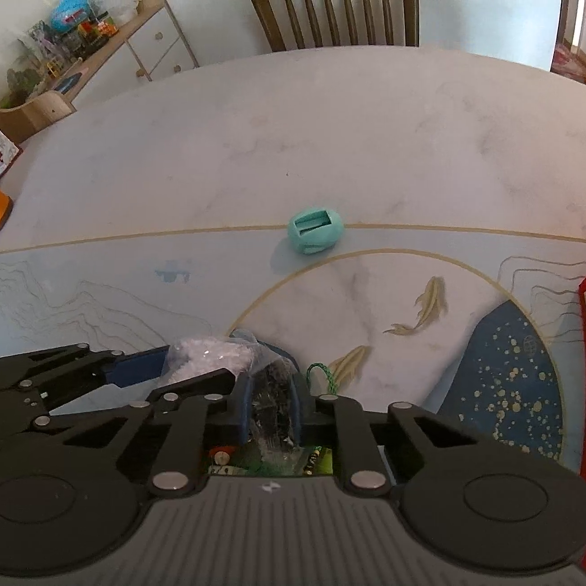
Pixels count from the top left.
[INFO] width across the teal sharpener: 38 millimeters
